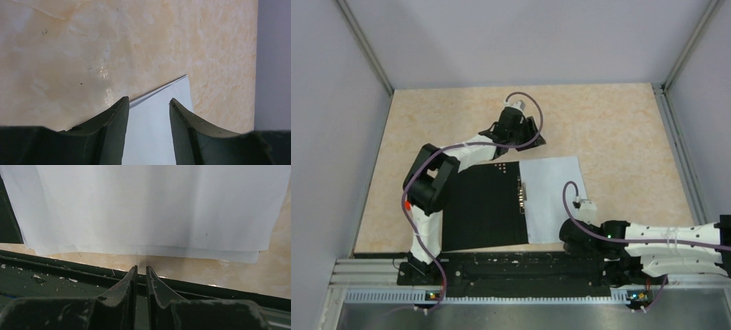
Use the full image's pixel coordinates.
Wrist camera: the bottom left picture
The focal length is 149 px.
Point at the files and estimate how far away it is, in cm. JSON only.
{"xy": [151, 206], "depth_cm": 12.3}
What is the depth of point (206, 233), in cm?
11.9
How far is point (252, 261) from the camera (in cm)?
11.8
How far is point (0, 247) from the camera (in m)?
0.206
